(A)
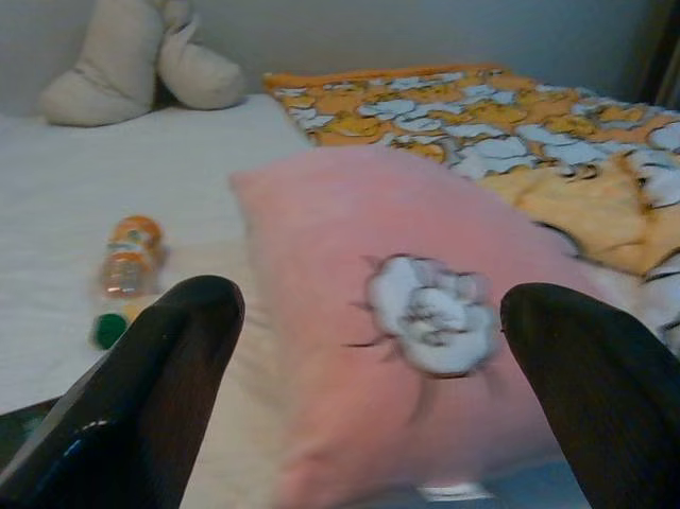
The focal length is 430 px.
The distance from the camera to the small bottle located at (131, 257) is 453 millimeters.
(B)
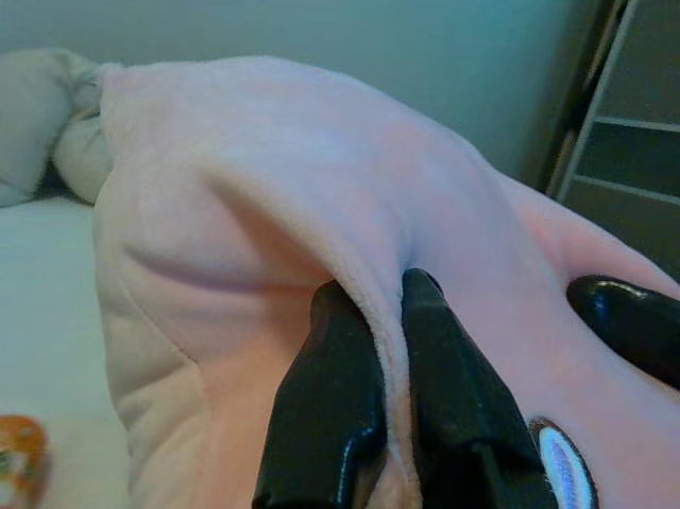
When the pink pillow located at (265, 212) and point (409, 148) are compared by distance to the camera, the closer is the pink pillow located at (265, 212).
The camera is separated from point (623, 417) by 111 millimeters.
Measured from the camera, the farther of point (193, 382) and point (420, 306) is point (193, 382).
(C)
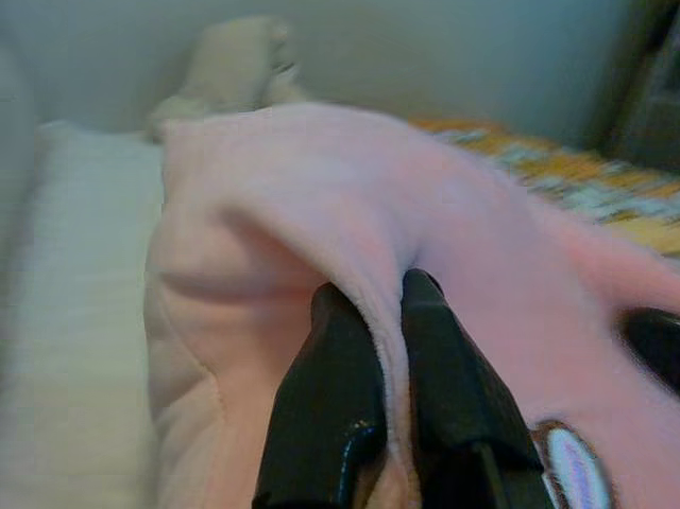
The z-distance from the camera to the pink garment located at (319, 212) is 90 millimeters.
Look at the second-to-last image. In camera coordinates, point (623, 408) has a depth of 114 millimeters.
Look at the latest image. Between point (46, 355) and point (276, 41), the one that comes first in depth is point (46, 355).
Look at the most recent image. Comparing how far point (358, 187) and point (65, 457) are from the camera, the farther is point (65, 457).
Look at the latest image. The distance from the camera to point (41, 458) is 315 millimeters.
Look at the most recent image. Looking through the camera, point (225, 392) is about 114 millimeters away.
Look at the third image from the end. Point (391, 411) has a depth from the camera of 199 millimeters.
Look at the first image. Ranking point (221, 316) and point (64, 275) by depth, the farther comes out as point (64, 275).
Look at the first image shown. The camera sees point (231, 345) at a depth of 98 millimeters.
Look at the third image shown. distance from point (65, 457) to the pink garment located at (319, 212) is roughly 340 millimeters
